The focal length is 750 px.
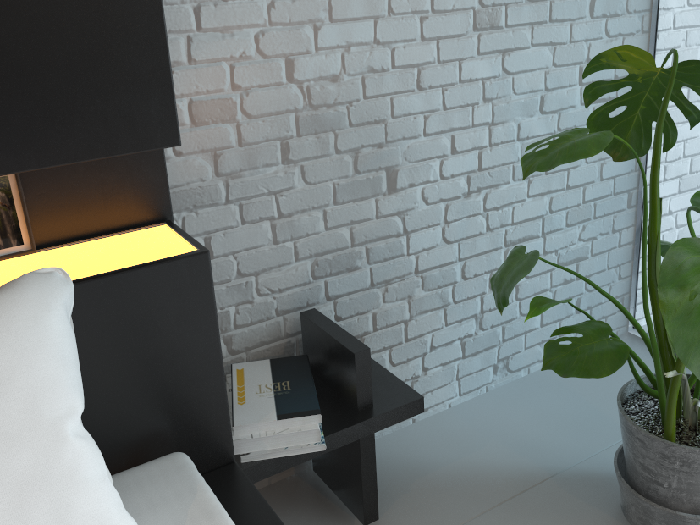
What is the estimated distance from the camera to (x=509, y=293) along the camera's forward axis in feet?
4.82

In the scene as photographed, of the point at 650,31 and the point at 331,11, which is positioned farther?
the point at 650,31

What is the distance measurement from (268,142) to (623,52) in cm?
78

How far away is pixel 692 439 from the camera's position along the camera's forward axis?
62.3 inches

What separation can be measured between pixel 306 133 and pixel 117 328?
2.11 ft

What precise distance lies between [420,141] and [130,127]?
2.61 feet

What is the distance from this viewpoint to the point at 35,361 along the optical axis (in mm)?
1028

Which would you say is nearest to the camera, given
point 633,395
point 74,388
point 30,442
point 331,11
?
point 30,442

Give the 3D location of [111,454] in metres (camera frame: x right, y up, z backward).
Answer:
(-0.41, -0.33, -1.33)

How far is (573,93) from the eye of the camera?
208cm

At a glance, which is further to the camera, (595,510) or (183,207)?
(595,510)

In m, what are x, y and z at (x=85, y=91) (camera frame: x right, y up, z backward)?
(-0.44, 0.28, -1.23)

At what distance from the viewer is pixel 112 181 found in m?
1.41

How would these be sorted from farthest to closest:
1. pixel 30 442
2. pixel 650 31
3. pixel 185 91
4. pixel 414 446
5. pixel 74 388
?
pixel 650 31, pixel 414 446, pixel 185 91, pixel 74 388, pixel 30 442

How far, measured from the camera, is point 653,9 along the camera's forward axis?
215 centimetres

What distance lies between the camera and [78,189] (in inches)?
54.3

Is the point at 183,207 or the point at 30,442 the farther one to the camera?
the point at 183,207

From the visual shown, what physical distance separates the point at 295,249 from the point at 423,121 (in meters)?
0.45

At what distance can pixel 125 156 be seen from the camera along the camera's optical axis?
4.61ft

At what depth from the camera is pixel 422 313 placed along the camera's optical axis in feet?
6.65

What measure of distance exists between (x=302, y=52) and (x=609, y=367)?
0.94m

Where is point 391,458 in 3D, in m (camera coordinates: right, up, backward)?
(0.11, -0.51, -1.99)

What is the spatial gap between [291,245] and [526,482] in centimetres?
83
